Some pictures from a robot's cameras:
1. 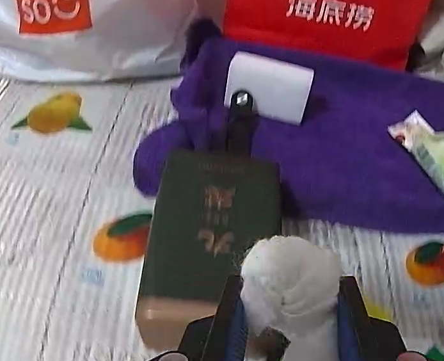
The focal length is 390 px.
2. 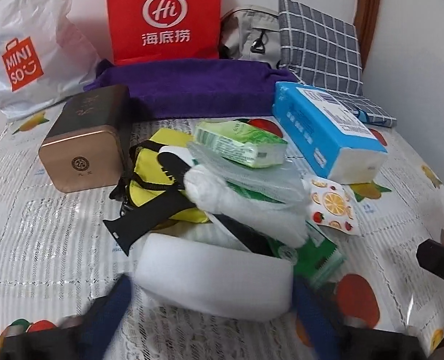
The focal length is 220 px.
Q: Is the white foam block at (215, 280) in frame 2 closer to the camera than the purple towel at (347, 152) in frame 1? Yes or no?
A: Yes.
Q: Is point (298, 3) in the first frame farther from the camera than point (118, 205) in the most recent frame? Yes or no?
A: Yes.
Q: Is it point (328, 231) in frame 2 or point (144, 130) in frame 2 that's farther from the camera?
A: Point (144, 130) in frame 2.
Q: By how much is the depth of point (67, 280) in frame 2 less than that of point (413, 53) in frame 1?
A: 316 millimeters.
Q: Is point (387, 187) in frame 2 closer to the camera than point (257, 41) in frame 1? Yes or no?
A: Yes.
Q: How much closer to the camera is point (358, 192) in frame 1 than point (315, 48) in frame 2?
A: 119 millimeters.
